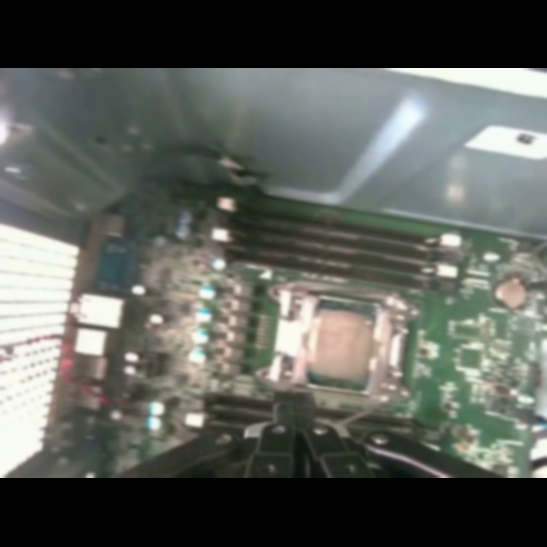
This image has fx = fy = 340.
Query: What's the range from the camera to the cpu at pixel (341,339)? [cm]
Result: 22 centimetres
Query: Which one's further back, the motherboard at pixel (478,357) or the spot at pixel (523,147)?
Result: the motherboard at pixel (478,357)
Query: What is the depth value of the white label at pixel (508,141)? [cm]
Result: 13 centimetres
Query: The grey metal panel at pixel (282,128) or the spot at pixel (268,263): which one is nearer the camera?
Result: the grey metal panel at pixel (282,128)
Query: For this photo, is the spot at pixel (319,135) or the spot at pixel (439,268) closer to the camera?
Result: the spot at pixel (319,135)
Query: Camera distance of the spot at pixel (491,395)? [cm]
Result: 23 centimetres
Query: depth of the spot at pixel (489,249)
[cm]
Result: 24 centimetres
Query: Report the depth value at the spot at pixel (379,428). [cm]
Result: 22 centimetres
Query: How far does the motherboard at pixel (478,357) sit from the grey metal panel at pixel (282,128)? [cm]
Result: 21 centimetres
